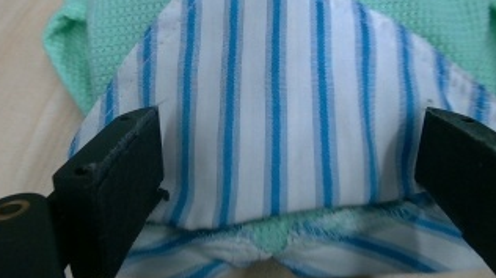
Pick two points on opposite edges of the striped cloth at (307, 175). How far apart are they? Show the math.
Physical span: about 10.5 cm
Opposite edges: (124, 60), (453, 268)
Apparent span = sqrt((453 - 124)^2 + (268 - 60)^2) = 389 px
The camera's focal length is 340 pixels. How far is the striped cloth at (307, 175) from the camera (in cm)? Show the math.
Depth = focal length * physical span / apparent span = 340 * 10.5 / 389 = 9.2 cm
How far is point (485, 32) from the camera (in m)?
0.120
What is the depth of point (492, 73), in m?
0.127
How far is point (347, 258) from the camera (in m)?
0.089
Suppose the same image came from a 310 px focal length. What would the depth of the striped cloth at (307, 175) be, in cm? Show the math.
Depth = focal length * physical span / apparent span = 310 * 10.5 / 389 = 8.4 cm
